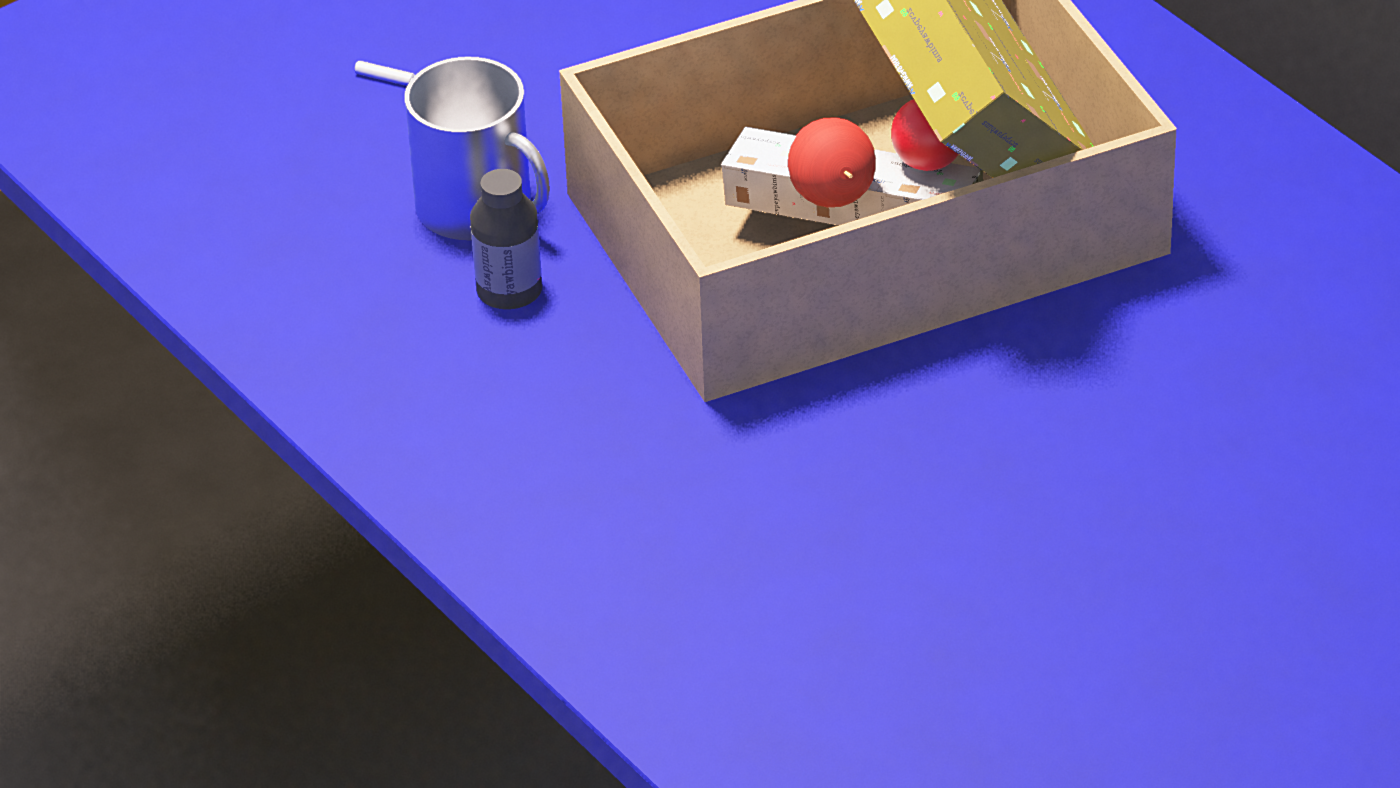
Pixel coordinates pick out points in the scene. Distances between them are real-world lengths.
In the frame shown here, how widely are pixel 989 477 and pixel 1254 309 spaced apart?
267mm

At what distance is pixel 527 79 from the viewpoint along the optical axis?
11.918ft

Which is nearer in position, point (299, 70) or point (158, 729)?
point (299, 70)

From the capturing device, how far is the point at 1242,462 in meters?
3.286

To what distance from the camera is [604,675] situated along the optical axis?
10.334 feet

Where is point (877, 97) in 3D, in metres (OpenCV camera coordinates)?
(0.138, -0.230, 3.587)

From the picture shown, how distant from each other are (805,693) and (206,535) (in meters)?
1.354

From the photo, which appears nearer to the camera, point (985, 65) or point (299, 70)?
point (985, 65)

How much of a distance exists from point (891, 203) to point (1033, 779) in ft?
1.717

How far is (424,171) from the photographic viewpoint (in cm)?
346.3

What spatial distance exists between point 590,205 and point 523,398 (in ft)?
0.631

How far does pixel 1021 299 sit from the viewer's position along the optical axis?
3.420 metres

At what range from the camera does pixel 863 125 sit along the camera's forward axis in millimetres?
3573

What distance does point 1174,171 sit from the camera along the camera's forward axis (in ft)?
11.160

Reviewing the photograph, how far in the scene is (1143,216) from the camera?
3418 mm

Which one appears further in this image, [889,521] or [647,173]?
[647,173]

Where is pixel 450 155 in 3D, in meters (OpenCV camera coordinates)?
(-0.185, -0.177, 3.437)
